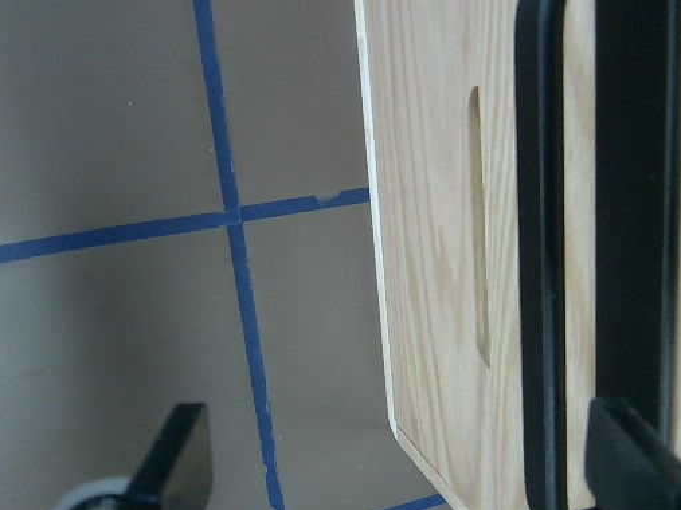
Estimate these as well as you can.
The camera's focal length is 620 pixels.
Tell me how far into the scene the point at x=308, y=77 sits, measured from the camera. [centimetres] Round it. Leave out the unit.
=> 38
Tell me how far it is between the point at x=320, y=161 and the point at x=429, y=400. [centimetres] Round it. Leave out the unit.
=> 16
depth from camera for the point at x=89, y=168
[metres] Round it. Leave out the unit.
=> 0.35
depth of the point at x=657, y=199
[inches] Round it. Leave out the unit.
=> 6
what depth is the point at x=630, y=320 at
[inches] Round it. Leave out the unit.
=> 7
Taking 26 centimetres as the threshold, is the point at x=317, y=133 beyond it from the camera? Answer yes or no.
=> Yes.
